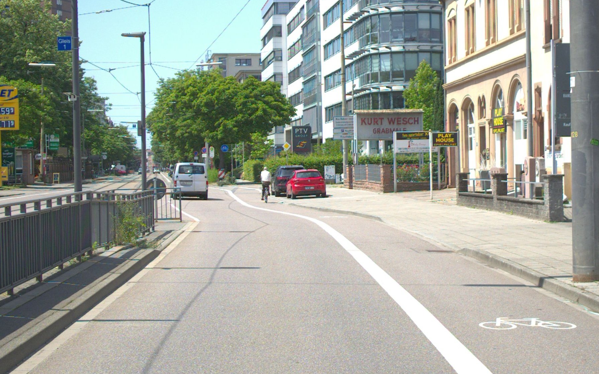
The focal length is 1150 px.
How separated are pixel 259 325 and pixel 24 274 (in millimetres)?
2659

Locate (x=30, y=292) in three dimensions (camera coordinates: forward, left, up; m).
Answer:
(11.98, 2.81, -1.10)

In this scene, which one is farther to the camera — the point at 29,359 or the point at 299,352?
the point at 299,352

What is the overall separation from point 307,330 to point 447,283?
4486mm

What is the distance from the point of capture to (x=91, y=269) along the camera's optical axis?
14573 millimetres

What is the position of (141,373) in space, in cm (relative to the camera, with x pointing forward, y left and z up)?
(835, 115, -135)

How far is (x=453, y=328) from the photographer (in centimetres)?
1073

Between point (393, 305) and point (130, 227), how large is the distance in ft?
26.1

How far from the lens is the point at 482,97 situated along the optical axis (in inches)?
1915

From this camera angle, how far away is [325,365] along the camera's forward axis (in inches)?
341

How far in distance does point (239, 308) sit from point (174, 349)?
2445 millimetres

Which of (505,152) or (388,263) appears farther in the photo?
(505,152)

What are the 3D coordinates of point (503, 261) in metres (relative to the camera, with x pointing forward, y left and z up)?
(17.39, -3.10, -1.12)

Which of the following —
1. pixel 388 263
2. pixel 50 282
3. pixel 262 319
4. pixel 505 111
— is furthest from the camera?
pixel 505 111

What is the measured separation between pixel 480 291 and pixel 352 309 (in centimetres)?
238

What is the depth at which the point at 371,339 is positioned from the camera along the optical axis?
32.7 feet

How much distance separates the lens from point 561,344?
9.77 metres

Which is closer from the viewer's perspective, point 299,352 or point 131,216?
point 299,352

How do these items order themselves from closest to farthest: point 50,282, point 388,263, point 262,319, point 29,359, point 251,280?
point 29,359 → point 262,319 → point 50,282 → point 251,280 → point 388,263

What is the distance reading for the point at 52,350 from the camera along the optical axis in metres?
9.34

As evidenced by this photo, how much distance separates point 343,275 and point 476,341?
19.4 feet

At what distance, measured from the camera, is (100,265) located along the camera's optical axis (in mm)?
15163

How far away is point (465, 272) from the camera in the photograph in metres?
16.3
